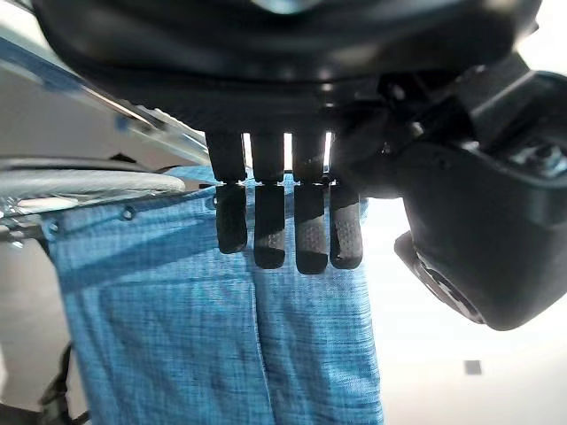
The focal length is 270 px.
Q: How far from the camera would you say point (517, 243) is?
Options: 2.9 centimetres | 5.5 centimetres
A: 5.5 centimetres
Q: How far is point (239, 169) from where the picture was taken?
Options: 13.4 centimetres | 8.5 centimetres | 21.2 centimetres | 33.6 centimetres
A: 13.4 centimetres
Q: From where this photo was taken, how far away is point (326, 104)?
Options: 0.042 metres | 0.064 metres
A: 0.064 metres
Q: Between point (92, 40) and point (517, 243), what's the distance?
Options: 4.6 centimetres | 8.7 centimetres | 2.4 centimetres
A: 8.7 centimetres
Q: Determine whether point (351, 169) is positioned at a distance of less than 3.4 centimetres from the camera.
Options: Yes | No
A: No
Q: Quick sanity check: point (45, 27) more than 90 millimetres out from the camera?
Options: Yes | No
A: No
